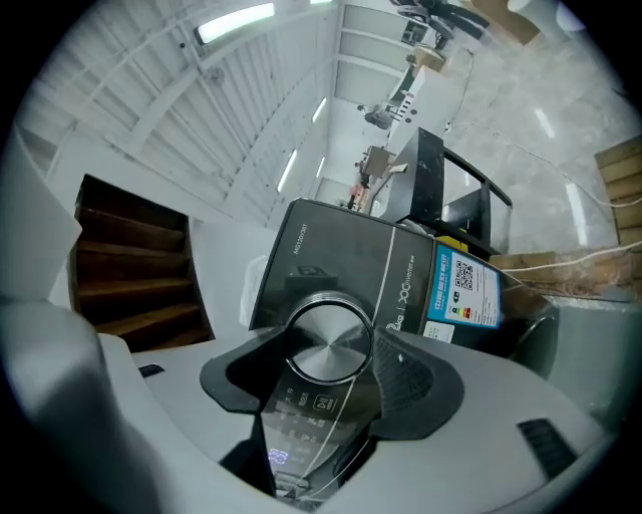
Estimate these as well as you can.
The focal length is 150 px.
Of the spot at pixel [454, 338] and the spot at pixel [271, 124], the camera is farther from the spot at pixel [271, 124].
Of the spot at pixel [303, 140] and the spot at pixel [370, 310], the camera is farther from the spot at pixel [303, 140].
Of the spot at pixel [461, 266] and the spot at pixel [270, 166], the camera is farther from the spot at pixel [270, 166].
